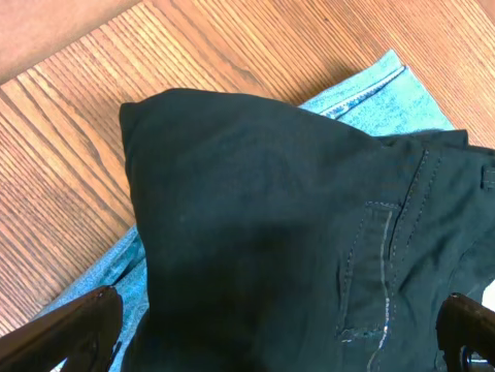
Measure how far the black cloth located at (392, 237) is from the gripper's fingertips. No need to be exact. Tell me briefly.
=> Estimated at 102 mm.
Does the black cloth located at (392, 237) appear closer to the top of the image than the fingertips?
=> Yes.
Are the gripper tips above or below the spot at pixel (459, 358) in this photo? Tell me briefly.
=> In the photo, the gripper tips are above the spot at pixel (459, 358).
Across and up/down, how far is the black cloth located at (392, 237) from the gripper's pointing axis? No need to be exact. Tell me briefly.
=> Go 59 mm right and 30 mm down.
